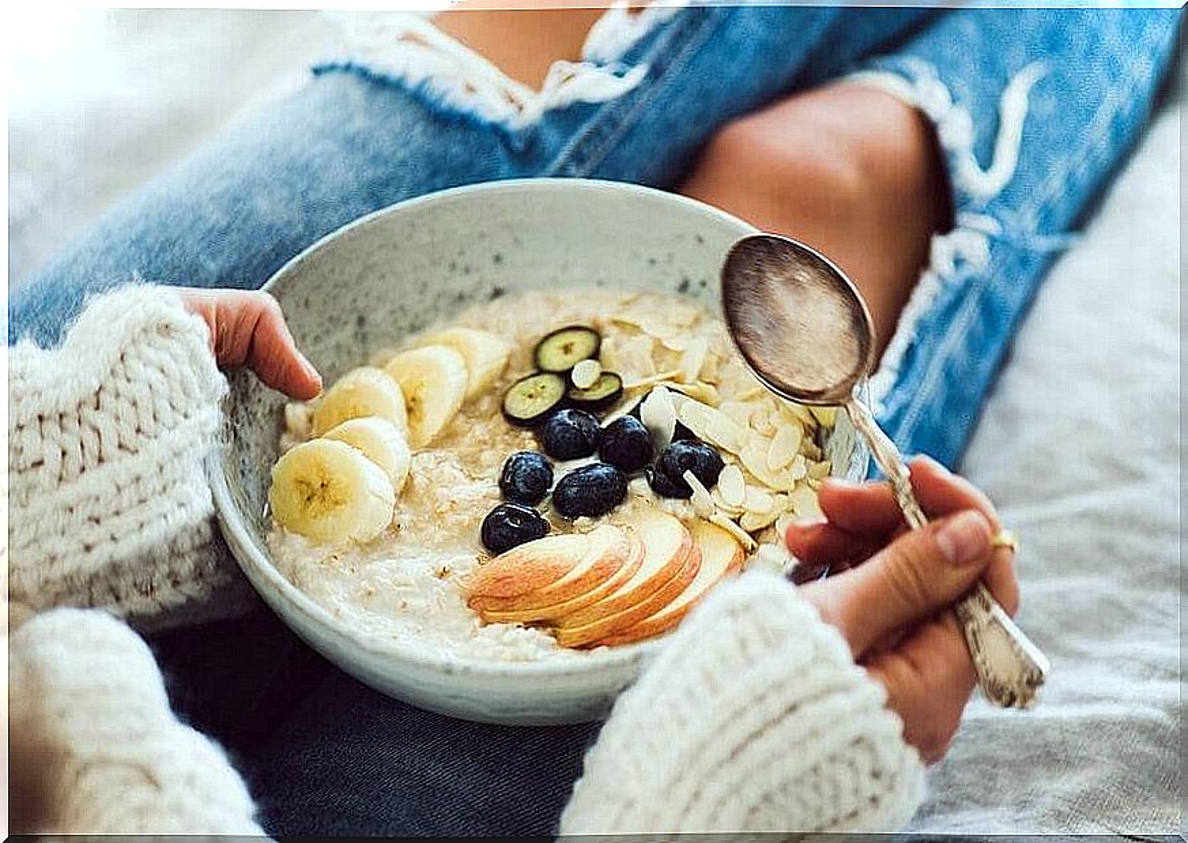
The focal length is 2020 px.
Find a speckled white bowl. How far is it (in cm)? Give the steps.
Position in the image: (418, 294)
Edges: (347, 670), (543, 180)
Size in pixels = sqrt((543 - 347)^2 + (670 - 180)^2) = 528 px
Physical size: about 15.8 cm
Depth = focal length * physical size / size in pixels = 2020 * 15.8 / 528 = 60.4 cm
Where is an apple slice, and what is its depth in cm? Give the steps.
Position in the image: (574, 601)
Edges: (489, 623), (642, 561)
Size in pixels = sqrt((642 - 489)^2 + (623 - 561)^2) = 165 px
Physical size: about 4.4 cm
Depth = focal length * physical size / size in pixels = 2020 * 4.4 / 165 = 53.9 cm
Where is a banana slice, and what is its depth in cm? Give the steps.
Position in the image: (331, 493)
Edges: (272, 477), (392, 508)
Size in pixels = sqrt((392 - 272)^2 + (508 - 477)^2) = 124 px
Physical size: about 3.4 cm
Depth = focal length * physical size / size in pixels = 2020 * 3.4 / 124 = 55.4 cm
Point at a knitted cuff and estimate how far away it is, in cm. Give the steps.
Position in the image: (749, 730)
Edges: (588, 755), (890, 711)
Size in pixels = sqrt((890 - 588)^2 + (755 - 711)^2) = 305 px
Physical size: about 7.6 cm
Depth = focal length * physical size / size in pixels = 2020 * 7.6 / 305 = 50.3 cm
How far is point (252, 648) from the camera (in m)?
0.59
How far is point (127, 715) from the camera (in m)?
0.50
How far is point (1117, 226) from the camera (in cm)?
72.4
